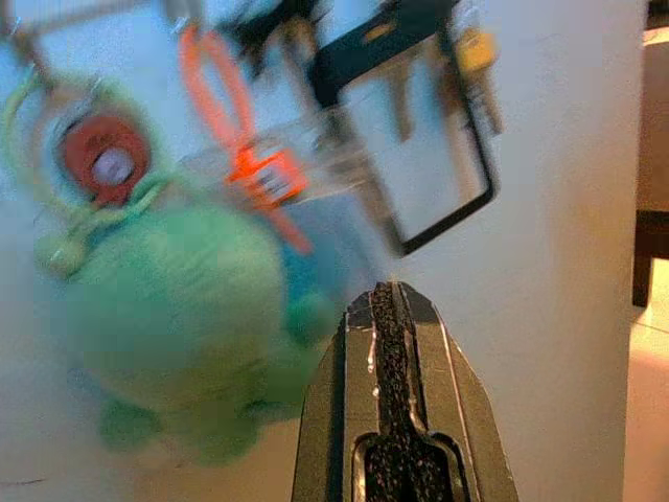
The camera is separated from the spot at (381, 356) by 8 cm.
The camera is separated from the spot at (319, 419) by 7 cm.
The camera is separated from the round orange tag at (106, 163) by 12 cm.
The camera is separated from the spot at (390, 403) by 7 cm.
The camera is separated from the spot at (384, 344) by 8 cm.
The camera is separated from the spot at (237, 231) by 10 cm.
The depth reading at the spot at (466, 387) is 7 cm.
